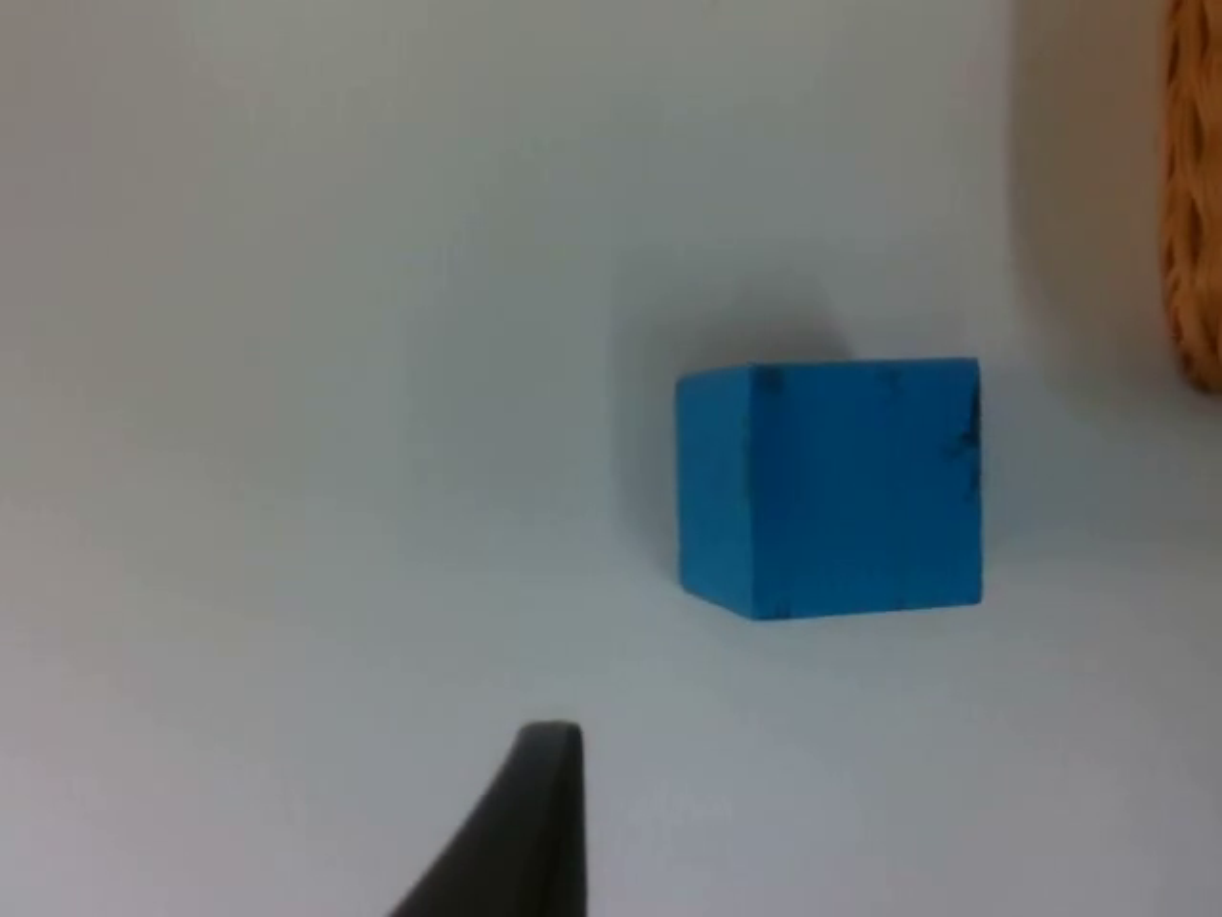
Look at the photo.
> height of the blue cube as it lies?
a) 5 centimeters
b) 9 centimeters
a
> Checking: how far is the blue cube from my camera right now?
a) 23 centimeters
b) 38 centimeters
a
